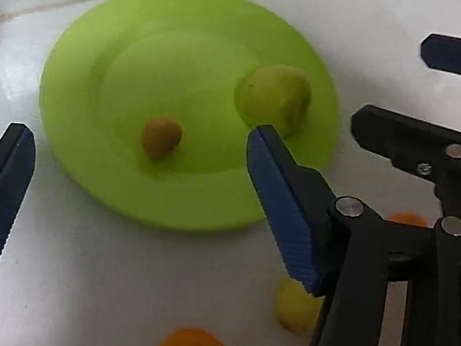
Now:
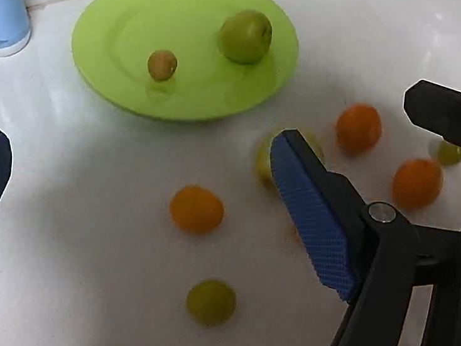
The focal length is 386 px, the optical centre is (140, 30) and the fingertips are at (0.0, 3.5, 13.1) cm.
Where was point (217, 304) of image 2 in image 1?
out of view
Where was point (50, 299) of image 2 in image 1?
out of view
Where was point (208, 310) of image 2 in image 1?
out of view
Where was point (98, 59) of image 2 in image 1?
[78, 106]
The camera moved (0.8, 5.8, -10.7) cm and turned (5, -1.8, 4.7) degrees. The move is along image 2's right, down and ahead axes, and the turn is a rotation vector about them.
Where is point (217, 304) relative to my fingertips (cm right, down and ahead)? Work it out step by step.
In image 1: out of view, so can't triangulate
Estimated depth ≈ 17.8 cm
Right of the camera ≈ 4.4 cm
Down from the camera ≈ 15.7 cm
From the fingertips = (right, down, depth) - fingertips = (4.4, 15.7, 17.8) - (0.0, 3.5, 13.1) = (4.4, 12.2, 4.7) cm
Would closing now pinch that exact spot? no
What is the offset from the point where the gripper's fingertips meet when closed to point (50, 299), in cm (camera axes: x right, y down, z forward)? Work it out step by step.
In image 1: out of view, so can't triangulate
Estimated depth ≈ 20.1 cm
Right of the camera ≈ -5.8 cm
Down from the camera ≈ 17.4 cm
From the fingertips = (right, down, depth) - fingertips = (-5.8, 17.4, 20.1) - (0.0, 3.5, 13.1) = (-5.8, 13.9, 7.0) cm
Would closing now pinch that exact spot? no
